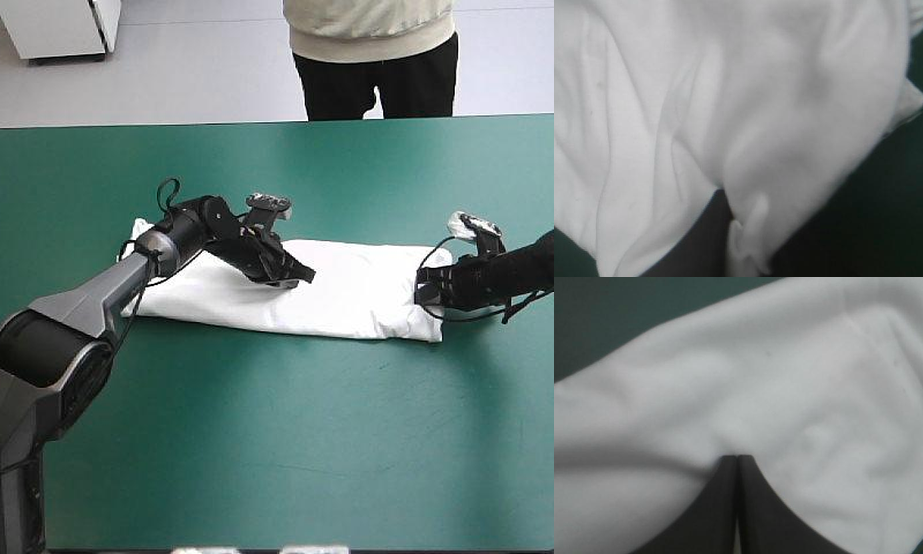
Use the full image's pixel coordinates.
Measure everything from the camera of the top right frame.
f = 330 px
Comparing how far the spot at x=623, y=223 and the spot at x=578, y=156 are from the camera, the nearer is the spot at x=623, y=223.
Looking through the camera, the spot at x=698, y=197 is about 133 millimeters away.
The estimated depth of the spot at x=575, y=133 from the camera is 197 millimeters.
Of the spot at x=713, y=184 and the spot at x=561, y=72, the more distant from the viewpoint is the spot at x=561, y=72.
The spot at x=862, y=192 lies at a distance from the spot at x=561, y=72 of about 187 millimeters.
